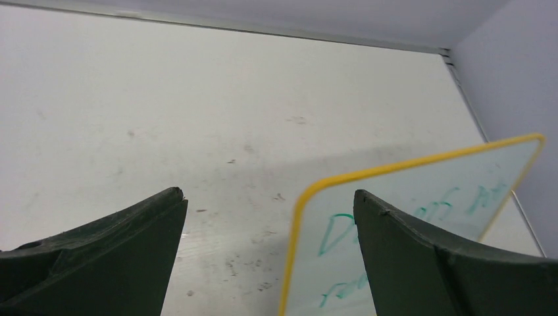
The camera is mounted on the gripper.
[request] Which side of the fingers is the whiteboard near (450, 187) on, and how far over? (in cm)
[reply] Close to 19.2cm right.
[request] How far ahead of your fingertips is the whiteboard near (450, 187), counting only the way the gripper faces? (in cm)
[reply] 9.3cm.
